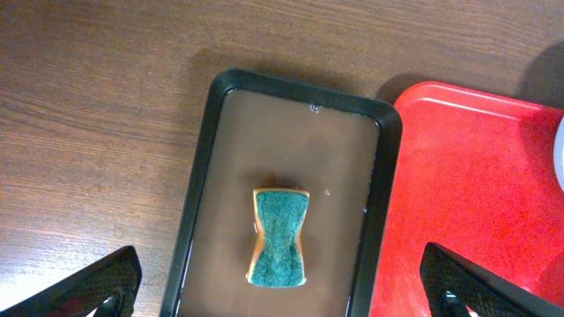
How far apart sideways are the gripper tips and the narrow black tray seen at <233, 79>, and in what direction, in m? left by 0.048
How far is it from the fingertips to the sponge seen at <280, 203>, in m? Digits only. 0.177
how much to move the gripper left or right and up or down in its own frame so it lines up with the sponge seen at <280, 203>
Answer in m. left by 0.001 / down by 0.085
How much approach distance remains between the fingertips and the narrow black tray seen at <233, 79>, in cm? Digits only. 21.9
